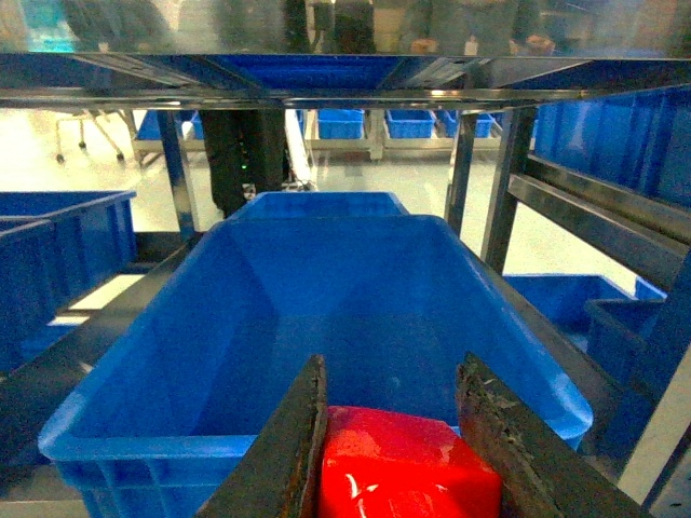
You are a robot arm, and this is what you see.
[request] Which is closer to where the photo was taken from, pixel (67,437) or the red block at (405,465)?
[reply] The red block at (405,465)
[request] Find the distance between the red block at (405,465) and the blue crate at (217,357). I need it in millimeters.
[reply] 506 mm
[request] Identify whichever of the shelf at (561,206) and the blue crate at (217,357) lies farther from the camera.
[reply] The shelf
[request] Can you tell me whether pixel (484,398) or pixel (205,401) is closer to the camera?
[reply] Pixel (484,398)
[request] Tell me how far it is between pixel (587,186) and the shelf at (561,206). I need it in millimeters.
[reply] 53 mm
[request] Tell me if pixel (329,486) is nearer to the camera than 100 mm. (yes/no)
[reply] Yes
